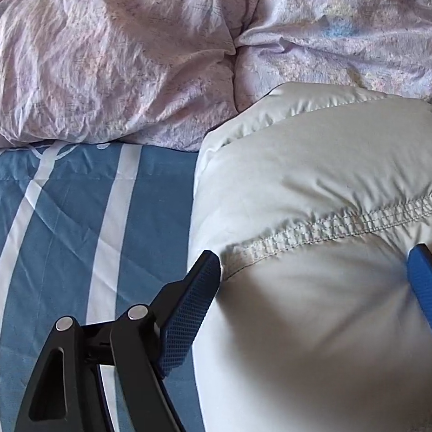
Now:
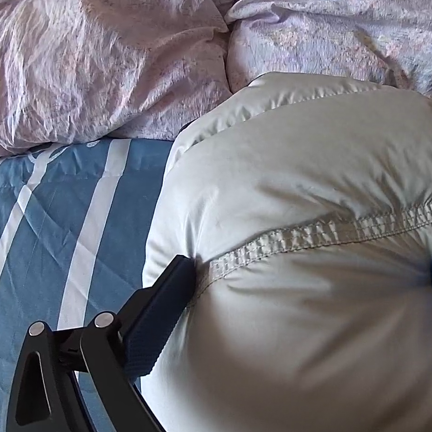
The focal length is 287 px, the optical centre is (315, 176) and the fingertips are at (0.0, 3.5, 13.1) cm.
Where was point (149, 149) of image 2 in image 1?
[160, 157]
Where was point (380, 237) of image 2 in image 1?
[388, 227]
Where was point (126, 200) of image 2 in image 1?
[143, 202]
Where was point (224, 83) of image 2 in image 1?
[233, 103]
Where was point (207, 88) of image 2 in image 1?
[219, 106]
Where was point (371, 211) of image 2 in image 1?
[380, 204]
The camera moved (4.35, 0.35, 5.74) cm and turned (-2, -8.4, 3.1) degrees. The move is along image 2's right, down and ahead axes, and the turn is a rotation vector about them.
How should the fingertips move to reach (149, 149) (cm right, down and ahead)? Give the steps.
Same point in image 1: (160, 157)
Lens distortion: too large to triangulate
Depth: about 28.6 cm
Right of the camera: about -18.9 cm
Down from the camera: about -3.0 cm
From the fingertips = (right, down, depth) - fingertips = (-18.9, -3.0, 28.6) - (0.0, 3.5, 13.1) = (-18.9, -6.5, 15.5) cm
Between the fingers? no
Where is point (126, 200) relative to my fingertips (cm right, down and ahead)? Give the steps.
Same point in image 1: (143, 202)
Lens distortion: too large to triangulate
Depth: about 23.7 cm
Right of the camera: about -18.5 cm
Down from the camera: about 2.4 cm
From the fingertips = (right, down, depth) - fingertips = (-18.5, 2.4, 23.7) - (0.0, 3.5, 13.1) = (-18.5, -1.1, 10.6) cm
Between the fingers? no
